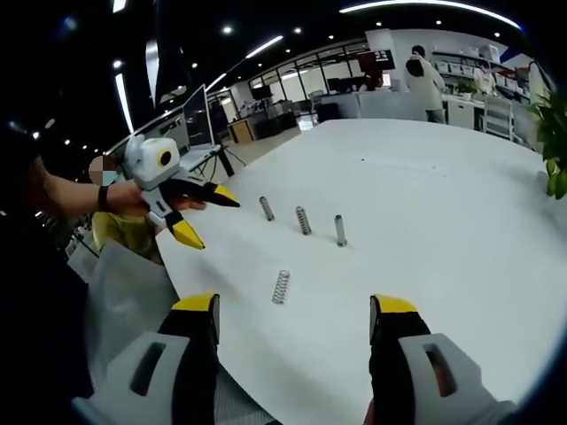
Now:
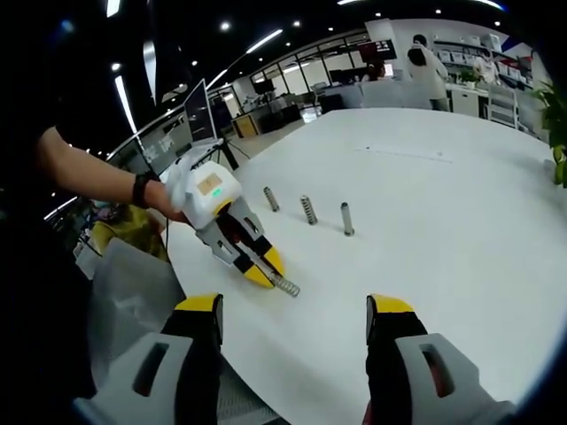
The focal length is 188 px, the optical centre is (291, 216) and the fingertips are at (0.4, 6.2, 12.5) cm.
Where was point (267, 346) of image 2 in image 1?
[262, 349]
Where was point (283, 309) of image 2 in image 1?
[277, 315]
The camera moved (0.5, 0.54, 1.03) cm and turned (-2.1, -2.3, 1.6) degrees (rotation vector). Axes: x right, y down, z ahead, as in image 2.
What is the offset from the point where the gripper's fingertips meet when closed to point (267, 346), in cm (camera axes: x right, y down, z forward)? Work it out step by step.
In image 1: (262, 349)
Lens distortion: too large to triangulate
Depth ≈ 19.4 cm
Right of the camera ≈ -3.0 cm
Down from the camera ≈ 16.4 cm
From the fingertips = (right, down, depth) - fingertips = (-3.0, 16.4, 19.4) - (0.4, 6.2, 12.5) = (-3.4, 10.2, 6.9) cm
Would closing now pinch that exact spot? no
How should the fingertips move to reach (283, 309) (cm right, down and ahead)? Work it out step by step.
In image 1: (277, 315)
Lens distortion: small
Without the rotation = (277, 315) rotated by (2.1, 2.3, -1.6) degrees = (287, 306)
Disparity in x = 287 - 283 = 4 px, too small to triangulate
Depth ≈ 23.1 cm
Right of the camera ≈ -1.1 cm
Down from the camera ≈ 12.5 cm
From the fingertips = (right, down, depth) - fingertips = (-1.1, 12.5, 23.1) - (0.4, 6.2, 12.5) = (-1.5, 6.3, 10.6) cm
Would closing now pinch that exact spot? no
